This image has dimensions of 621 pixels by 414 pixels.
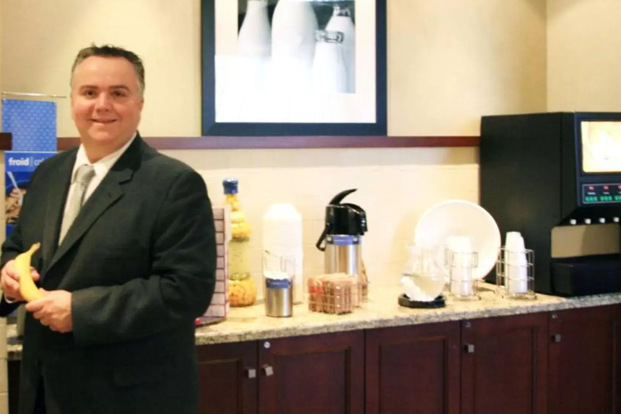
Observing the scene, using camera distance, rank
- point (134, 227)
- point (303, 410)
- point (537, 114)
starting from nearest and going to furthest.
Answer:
point (134, 227) → point (303, 410) → point (537, 114)

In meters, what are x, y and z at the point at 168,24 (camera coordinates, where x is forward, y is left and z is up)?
(3.44, 0.58, 0.74)

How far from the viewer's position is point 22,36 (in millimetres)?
3159

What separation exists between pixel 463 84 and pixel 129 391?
259cm

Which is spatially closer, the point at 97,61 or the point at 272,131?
the point at 97,61

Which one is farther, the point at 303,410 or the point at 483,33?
the point at 483,33

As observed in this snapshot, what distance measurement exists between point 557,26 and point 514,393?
1.79m

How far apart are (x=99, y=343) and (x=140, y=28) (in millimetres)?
1761

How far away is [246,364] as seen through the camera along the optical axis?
9.95 feet

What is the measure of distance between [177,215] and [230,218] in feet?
4.12

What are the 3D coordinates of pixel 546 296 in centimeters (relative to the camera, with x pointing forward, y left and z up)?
(371, -97, -37)

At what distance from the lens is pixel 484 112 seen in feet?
13.7

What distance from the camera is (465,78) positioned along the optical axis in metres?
4.12

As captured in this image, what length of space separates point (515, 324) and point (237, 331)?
3.97 ft

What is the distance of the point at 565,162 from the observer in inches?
142

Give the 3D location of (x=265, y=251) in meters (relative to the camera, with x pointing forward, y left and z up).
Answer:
(3.42, 0.18, -0.17)

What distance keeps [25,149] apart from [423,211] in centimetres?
192

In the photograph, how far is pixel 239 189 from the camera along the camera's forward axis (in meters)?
3.61

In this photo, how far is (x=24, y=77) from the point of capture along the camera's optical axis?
3165 mm

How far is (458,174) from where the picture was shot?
4092 mm

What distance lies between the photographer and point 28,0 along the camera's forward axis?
3.17m

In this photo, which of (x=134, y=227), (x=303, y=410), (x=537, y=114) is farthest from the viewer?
(x=537, y=114)

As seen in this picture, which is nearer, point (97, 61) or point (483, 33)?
point (97, 61)
